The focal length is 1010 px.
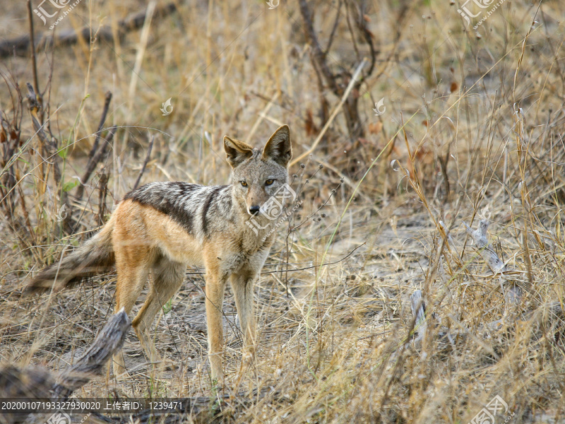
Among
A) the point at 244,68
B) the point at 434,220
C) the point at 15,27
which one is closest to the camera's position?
the point at 434,220

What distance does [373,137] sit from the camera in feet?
47.1

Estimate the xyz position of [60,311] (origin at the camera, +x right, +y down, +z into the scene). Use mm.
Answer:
(-2096, 936, 9475)

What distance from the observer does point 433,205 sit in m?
11.7

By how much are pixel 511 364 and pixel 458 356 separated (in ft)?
2.44

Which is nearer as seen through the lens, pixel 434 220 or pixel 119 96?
pixel 434 220

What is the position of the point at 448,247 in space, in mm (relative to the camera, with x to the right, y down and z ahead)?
(1224, 264, 7444)

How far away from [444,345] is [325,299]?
8.30 ft

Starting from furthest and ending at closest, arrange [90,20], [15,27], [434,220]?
[15,27]
[90,20]
[434,220]

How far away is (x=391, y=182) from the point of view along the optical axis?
13700mm

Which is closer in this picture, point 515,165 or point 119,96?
point 515,165

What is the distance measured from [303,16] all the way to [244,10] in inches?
148

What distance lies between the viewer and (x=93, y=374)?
5909 mm

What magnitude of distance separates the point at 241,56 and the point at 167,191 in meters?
7.05

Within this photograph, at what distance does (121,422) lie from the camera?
6230 millimetres

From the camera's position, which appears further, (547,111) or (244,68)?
(244,68)

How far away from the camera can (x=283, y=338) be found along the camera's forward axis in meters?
8.74

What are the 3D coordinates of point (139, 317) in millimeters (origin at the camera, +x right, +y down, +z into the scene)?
(-1330, 982, 9348)

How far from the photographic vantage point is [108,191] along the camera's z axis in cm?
1134

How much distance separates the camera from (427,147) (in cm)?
1373

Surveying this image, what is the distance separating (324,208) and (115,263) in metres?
4.33

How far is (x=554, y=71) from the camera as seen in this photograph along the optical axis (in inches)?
518

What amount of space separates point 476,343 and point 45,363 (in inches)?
130
